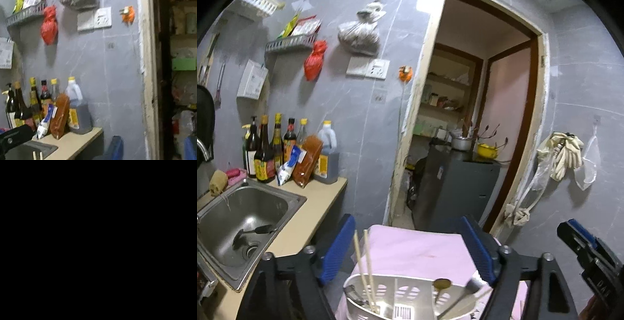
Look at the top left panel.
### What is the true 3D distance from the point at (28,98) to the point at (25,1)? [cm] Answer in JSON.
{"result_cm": 53.1}

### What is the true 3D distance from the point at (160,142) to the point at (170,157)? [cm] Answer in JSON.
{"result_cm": 91.8}

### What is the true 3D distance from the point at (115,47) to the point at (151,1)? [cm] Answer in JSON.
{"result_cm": 25.2}

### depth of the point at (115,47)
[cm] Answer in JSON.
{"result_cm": 78.1}

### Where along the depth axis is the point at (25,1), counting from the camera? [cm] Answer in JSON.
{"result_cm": 87.8}

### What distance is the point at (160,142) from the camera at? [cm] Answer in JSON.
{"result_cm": 84.3}

